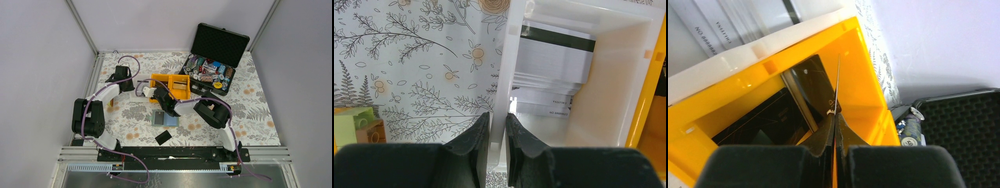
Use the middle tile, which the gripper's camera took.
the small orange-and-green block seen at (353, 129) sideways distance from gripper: Left 6 inches
